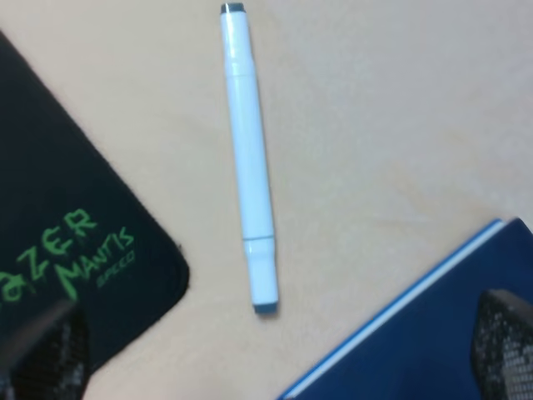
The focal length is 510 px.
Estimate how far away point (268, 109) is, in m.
0.253
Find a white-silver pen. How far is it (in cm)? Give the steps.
Position in the image: (248, 159)
Edges: (235, 160), (266, 157)
Size in the image = sqrt((266 - 235)^2 + (160 - 157)^2) = 31 px
Actual size: about 1.5 cm
Distance from the camera = focal length * actual size / size in the image = 510 * 1.5 / 31 = 24.7 cm
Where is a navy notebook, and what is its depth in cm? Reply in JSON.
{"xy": [433, 342], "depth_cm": 24.1}
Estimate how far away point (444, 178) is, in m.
0.257
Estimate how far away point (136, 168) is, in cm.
24.8
